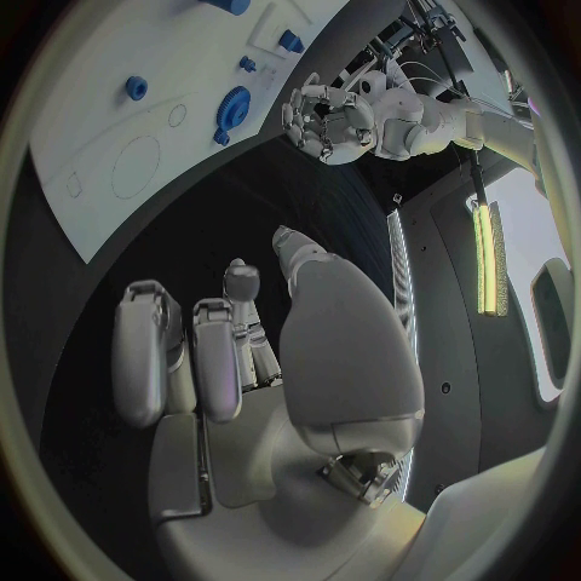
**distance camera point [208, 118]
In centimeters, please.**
16 centimeters

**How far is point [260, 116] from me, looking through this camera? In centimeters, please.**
27 centimeters

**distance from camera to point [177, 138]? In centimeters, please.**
14 centimeters

